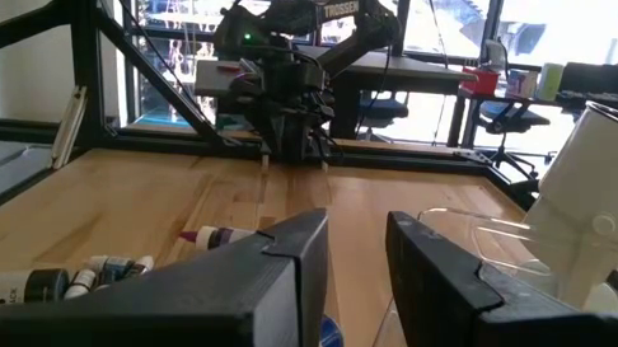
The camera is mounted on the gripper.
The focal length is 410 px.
Prompt: Not the pixel distance, the real one: how far is the spot at x=246, y=158 from the spot at x=561, y=296? Reply in plain English.
Response: Close to 53.2 centimetres.

Prompt: What depth would a depth sensor at the camera report for the spot at x=246, y=158? Reply in plain English.
Response: 75.7 centimetres from the camera.

Prompt: The spot at x=109, y=235 is less than 20 centimetres from camera, true? (yes/no)
Response: No.

Prompt: Camera-to-spot at x=514, y=42 range? Reply in plain English.
Response: Looks like 335.0 centimetres.

Prompt: Is the distance from the camera to the spot at x=551, y=289 greater than the distance to the spot at x=206, y=163? (yes/no)
Response: No.

Prompt: What distance is there between the spot at x=590, y=272 and the spot at x=551, y=289? Reply in plain English.
Response: They're about 5.3 centimetres apart.

Prompt: Length of the straight line joining the spot at x=109, y=235 and the spot at x=514, y=42? Reply in plain English.
Response: The distance is about 366.8 centimetres.

